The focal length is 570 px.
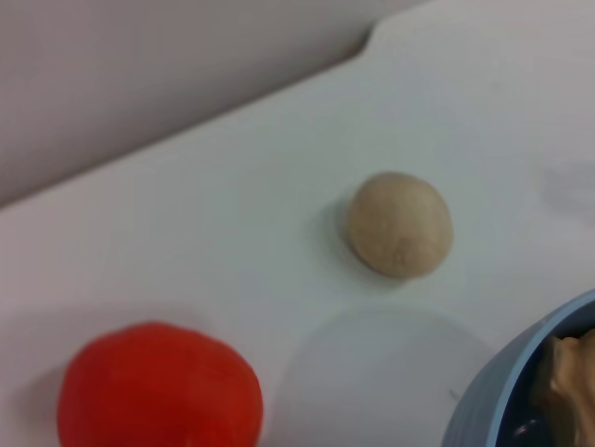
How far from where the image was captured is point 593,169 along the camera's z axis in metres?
0.43

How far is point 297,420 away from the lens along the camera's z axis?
11.25 inches

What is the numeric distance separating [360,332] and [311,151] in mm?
127

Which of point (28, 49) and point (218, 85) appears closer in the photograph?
point (28, 49)

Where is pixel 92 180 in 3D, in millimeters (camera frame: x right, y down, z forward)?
(-119, -25, 334)

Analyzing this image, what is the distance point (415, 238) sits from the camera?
31.2 cm

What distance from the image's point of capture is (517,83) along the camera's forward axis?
465mm

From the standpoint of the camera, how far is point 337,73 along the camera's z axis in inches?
16.76

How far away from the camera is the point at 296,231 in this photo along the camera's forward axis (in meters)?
0.34

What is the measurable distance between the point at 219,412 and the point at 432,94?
0.30 m

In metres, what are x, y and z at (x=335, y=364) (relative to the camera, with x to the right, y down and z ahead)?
(0.020, 0.074, 0.305)

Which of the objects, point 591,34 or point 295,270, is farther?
point 591,34

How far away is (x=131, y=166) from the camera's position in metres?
0.34

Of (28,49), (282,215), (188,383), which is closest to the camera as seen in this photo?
(188,383)

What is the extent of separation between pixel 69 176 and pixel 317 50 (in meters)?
0.20

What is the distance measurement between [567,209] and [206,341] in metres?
0.28

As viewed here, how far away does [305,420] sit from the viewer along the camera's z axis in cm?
28.6

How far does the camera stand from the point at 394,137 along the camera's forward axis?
1.326ft

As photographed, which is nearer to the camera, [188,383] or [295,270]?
[188,383]

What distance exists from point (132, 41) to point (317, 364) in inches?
7.89

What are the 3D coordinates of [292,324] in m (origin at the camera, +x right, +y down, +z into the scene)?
(-0.003, 0.055, 0.312)

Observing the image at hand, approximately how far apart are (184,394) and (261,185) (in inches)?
6.46

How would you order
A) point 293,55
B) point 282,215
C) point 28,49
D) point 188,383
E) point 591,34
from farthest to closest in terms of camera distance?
point 591,34
point 293,55
point 282,215
point 28,49
point 188,383
